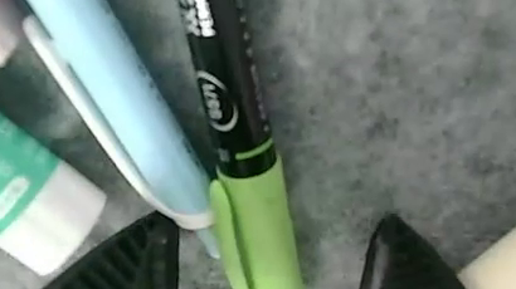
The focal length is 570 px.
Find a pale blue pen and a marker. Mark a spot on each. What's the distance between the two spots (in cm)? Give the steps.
Pale blue pen: at (88, 53), depth ≈ 9.5 cm
Marker: at (248, 191), depth ≈ 10.6 cm
Offset across the image ≈ 3.6 cm
Depth offset = 10.6 − 9.5 = 1.1 cm
Distance = √(offset across the image² + depth offset²) = √(3.6² + 1.1²) = 3.8 cm
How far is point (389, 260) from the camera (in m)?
0.108
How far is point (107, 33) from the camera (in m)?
0.095
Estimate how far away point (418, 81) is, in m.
0.103
